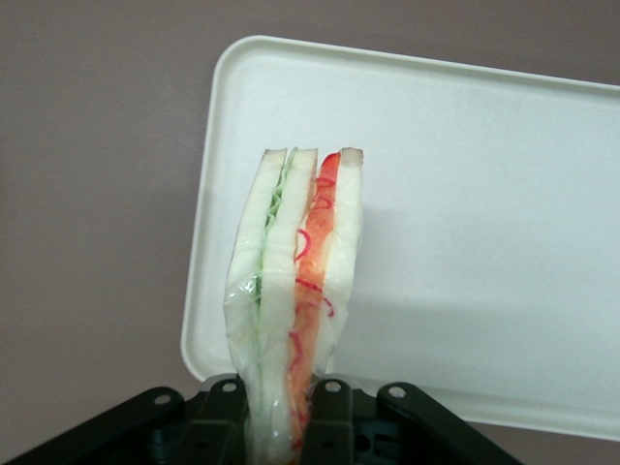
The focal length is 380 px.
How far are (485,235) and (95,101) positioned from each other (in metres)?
0.32

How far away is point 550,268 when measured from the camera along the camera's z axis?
29.1 cm

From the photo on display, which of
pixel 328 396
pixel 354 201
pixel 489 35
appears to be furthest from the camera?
pixel 489 35

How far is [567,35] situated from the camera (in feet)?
0.93

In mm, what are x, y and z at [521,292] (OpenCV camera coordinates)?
(163, 43, 292)

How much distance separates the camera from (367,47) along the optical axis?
286 mm

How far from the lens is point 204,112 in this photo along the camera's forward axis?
289 millimetres

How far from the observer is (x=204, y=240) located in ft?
0.95

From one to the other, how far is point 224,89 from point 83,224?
0.499ft

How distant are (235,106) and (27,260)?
204 mm

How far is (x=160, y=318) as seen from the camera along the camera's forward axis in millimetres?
296

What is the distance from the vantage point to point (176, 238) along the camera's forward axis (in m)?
0.29

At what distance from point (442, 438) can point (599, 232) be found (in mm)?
278

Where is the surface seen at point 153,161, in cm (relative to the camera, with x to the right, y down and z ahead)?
(-12.4, -5.9, 29.1)

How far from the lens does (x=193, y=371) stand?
28.6cm

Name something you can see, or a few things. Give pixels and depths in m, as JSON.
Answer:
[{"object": "tray", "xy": [465, 223], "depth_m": 0.289}, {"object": "sandwich", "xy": [294, 290], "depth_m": 0.126}]

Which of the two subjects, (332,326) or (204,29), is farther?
(204,29)

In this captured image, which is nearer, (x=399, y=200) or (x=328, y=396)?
(x=328, y=396)
